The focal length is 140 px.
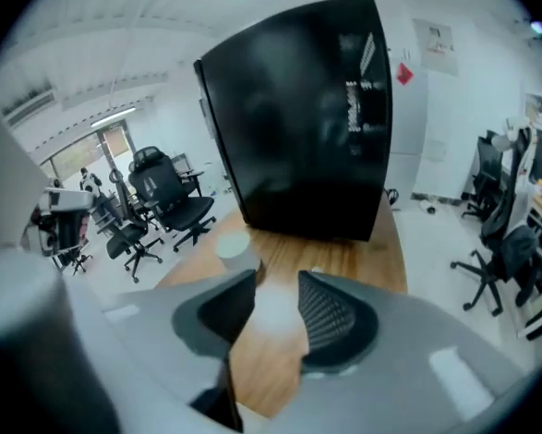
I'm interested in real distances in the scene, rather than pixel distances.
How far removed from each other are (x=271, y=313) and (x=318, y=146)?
32.6 cm

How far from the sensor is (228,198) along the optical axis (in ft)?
7.601

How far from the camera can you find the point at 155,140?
3.305 m

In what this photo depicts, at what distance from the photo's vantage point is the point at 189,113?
229.8cm

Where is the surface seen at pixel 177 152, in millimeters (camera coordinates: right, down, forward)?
(-2616, -1742, 3233)

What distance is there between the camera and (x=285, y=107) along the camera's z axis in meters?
0.194

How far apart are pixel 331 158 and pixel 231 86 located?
0.239m

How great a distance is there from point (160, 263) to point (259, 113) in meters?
1.910

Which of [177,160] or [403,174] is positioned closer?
[403,174]

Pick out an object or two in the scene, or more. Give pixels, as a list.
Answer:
- red diamond sign [404, 73]
- white notice [437, 39]

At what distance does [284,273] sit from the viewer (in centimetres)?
31.4

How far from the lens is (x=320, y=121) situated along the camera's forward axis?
0.611 ft

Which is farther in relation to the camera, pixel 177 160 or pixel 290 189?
pixel 177 160

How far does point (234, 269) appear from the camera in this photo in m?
0.290

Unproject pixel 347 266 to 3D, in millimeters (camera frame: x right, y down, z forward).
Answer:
(174, 116, 287)

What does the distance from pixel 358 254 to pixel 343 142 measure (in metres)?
0.259

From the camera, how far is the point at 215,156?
280.0 centimetres

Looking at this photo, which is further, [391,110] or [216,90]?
[216,90]
